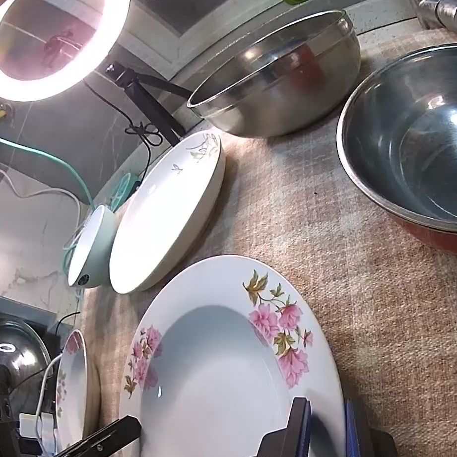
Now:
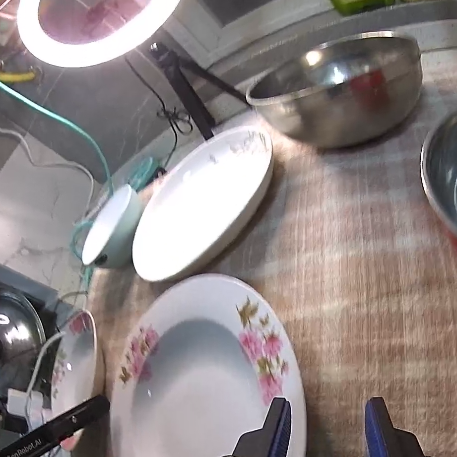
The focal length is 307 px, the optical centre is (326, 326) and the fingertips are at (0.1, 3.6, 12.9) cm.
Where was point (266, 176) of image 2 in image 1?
[215, 176]
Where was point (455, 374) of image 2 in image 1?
[410, 358]
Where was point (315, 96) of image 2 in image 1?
[248, 87]
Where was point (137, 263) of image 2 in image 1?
[112, 278]
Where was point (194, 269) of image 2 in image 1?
[156, 280]
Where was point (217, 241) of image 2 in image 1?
[171, 251]
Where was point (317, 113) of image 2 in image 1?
[256, 104]
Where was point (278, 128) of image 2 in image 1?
[222, 126]
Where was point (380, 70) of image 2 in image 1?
[307, 48]
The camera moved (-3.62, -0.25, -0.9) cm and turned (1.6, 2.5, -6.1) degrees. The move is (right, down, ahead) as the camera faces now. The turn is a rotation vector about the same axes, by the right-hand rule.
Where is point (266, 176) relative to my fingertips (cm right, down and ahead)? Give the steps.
Match in image 1: (215, 176)
Lens distortion: too large to triangulate
Depth by eye ≈ 22.0 cm
Right of the camera ≈ -4.8 cm
Down from the camera ≈ -11.9 cm
From the fingertips = (right, down, depth) - fingertips = (-4.8, -11.9, 22.0) - (0.1, 3.6, 12.9) = (-4.9, -15.5, 9.1) cm
If I closed now, would that point be between the fingertips? no
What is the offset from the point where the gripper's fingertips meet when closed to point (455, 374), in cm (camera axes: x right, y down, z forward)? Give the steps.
Match in image 1: (410, 358)
Lens distortion: too large to triangulate
Depth by eye ≈ 14.9 cm
Right of the camera ≈ 6.7 cm
Down from the camera ≈ 2.5 cm
From the fingertips = (right, down, depth) - fingertips = (6.7, 2.5, 14.9) - (0.1, 3.6, 12.9) = (6.6, -1.1, 2.0) cm
If I closed now, would that point be between the fingertips? no
